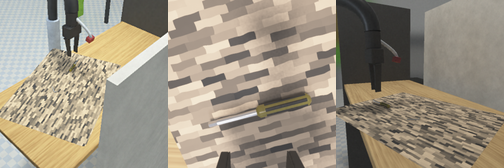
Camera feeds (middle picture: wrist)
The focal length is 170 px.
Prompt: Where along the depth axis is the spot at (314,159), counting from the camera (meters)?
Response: approximately 0.22 m

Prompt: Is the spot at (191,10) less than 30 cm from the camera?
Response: yes

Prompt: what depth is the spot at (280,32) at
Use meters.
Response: approximately 0.18 m

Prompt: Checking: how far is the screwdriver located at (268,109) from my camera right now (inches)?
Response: approximately 7 in

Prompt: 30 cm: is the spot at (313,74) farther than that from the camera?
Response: no

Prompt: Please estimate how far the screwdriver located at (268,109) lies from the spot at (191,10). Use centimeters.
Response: approximately 13 cm

